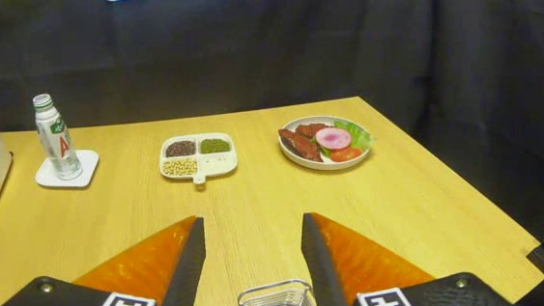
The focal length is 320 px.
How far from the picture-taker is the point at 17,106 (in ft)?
2.701

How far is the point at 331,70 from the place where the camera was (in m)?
1.035

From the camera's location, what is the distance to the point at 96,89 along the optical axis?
2.853ft

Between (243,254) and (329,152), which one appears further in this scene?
(329,152)

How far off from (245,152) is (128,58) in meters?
0.480

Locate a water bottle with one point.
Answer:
(56, 136)

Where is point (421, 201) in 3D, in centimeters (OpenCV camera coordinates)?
(30.0, 12.3, 58.8)

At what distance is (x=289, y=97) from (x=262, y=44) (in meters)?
0.233

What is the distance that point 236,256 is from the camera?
0.500 metres

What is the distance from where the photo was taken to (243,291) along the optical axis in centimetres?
43.3

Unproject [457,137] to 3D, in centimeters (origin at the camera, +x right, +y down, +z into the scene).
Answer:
(55.8, -2.8, 84.1)

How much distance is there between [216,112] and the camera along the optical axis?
1022mm

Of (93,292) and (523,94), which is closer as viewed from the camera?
(93,292)

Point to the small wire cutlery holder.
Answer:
(295, 291)

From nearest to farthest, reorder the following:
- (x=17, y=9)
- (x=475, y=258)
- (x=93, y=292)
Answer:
1. (x=93, y=292)
2. (x=475, y=258)
3. (x=17, y=9)

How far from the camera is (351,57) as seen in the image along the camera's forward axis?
40.15 inches

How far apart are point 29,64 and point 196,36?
571mm

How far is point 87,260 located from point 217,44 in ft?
2.464

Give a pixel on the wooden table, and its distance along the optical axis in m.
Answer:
(246, 200), 0.638 m

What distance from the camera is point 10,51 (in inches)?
28.03
